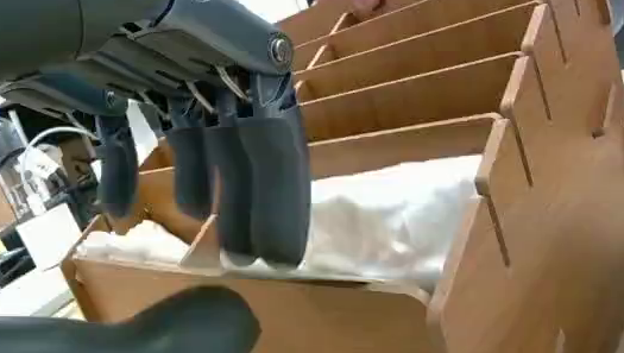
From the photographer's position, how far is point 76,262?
0.225m

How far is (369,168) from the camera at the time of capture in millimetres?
156

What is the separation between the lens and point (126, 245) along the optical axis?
23.3cm

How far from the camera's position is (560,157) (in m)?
0.146

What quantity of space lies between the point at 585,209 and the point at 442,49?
6.5cm

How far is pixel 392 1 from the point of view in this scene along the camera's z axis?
22.6 cm

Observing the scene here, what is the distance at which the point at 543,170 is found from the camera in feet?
0.450

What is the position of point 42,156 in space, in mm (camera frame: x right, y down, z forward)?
(-230, -17, 409)

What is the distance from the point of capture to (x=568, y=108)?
0.154 meters

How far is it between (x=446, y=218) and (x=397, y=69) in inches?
3.38

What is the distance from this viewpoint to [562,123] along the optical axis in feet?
0.489

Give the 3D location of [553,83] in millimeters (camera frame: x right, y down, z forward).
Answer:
(65, -25, 147)

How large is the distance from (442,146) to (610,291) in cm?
7.6

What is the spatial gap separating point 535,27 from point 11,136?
32.32 inches

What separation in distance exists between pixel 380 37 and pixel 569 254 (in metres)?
0.110

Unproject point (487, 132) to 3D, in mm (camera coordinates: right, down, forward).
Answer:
(42, -11, 130)

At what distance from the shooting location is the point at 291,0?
23.67 inches
